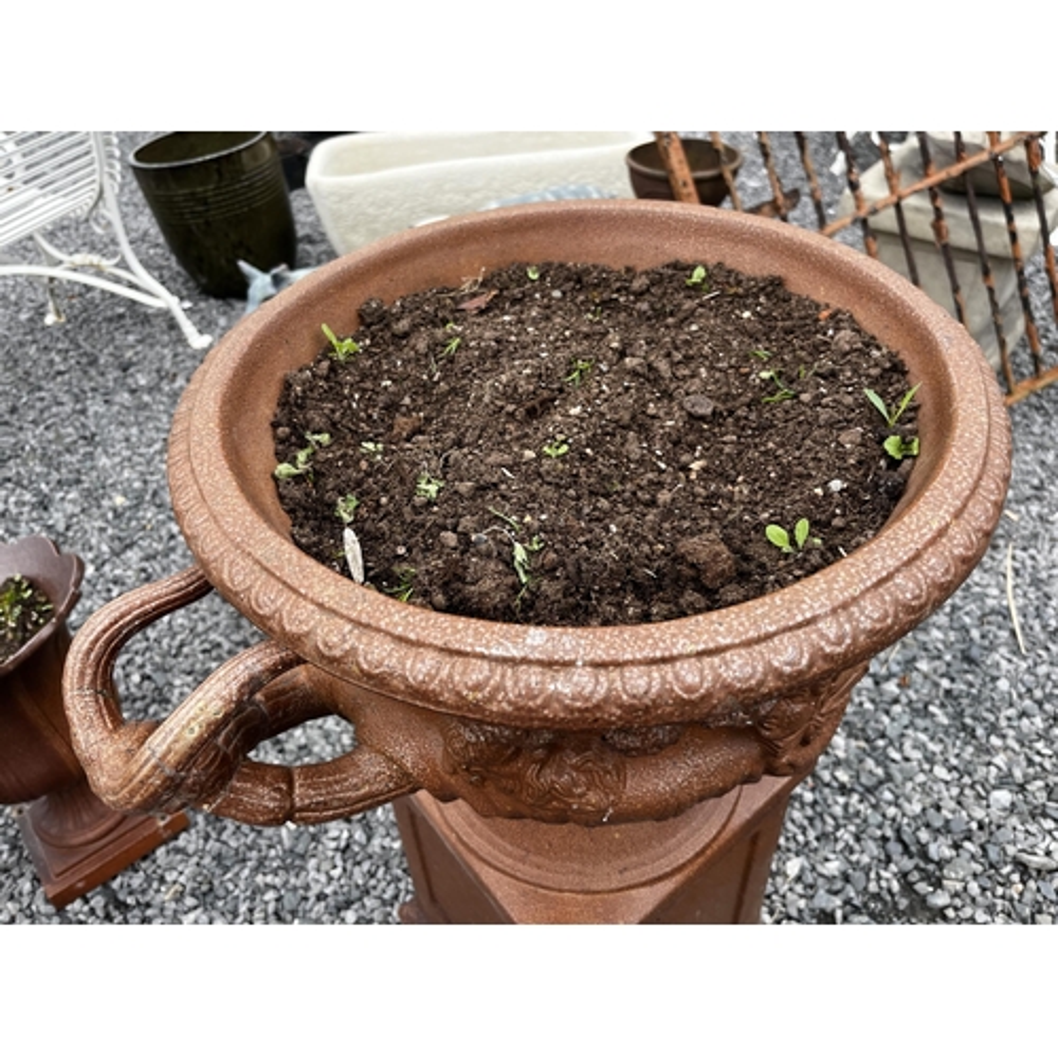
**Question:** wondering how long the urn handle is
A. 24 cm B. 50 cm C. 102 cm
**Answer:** A

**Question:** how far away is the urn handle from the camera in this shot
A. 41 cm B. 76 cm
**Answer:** B

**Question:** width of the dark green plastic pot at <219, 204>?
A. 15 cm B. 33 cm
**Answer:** B

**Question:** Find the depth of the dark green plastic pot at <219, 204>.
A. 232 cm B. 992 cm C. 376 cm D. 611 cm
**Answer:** A

